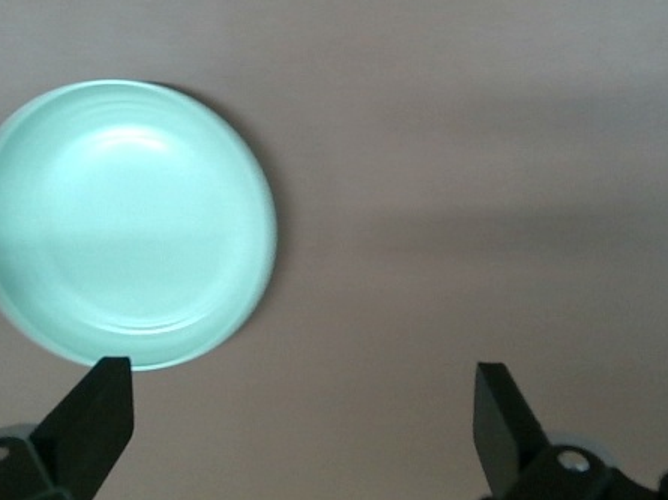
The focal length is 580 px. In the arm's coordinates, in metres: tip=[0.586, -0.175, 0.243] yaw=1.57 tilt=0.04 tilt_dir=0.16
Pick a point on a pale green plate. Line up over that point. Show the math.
Pale green plate: at (123, 224)
Going straight down, the gripper lands at: (324, 218)
Offset right in the image ≈ -0.140 m
Offset up in the image ≈ -0.001 m
Image right, in the arm's axes = (cos(yaw), sin(yaw)) = (cos(1.57), sin(1.57)) = (0.001, 1.000)
Image up, in the arm's axes = (-sin(yaw), cos(yaw)) = (-1.000, 0.001)
Move = offset right × image right + offset up × image up = -0.140 × (0.001, 1.000) + (-0.001) × (-1.000, 0.001) = (0.001, -0.140) m
Goal = tip + move = (0.586, -0.175) + (0.001, -0.140) = (0.587, -0.315) m
Distance to move = √(0.001² + (-0.140)²) = 0.140 m
Lined up before moving (within 0.02 m)? 0.140 ≥ 0.02, so no
